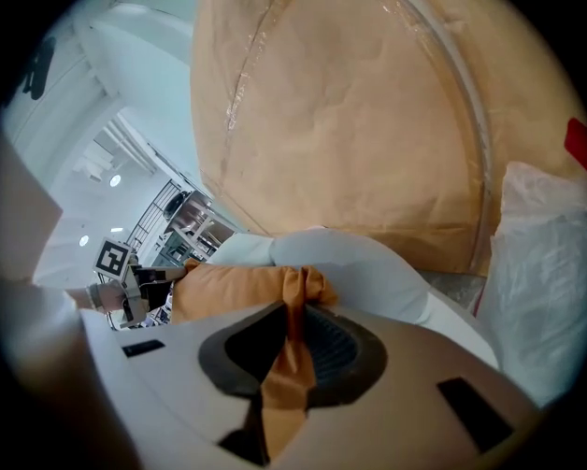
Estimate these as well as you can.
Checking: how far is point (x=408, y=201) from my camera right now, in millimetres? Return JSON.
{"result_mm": 262}

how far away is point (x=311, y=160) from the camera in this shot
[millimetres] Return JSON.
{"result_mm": 341}

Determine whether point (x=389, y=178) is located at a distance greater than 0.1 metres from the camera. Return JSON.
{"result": true}

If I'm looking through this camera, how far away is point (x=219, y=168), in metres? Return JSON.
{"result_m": 0.701}

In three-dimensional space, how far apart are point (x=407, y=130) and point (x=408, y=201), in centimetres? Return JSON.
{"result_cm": 15.8}

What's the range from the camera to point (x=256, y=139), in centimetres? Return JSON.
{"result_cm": 37.7}

